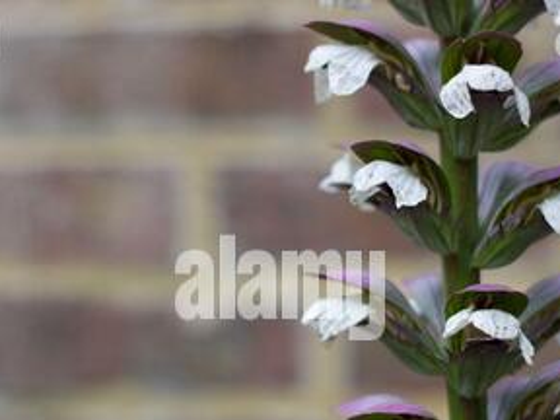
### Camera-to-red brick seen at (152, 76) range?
Around 5.5 ft.

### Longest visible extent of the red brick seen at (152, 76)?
Around 0.7 ft.

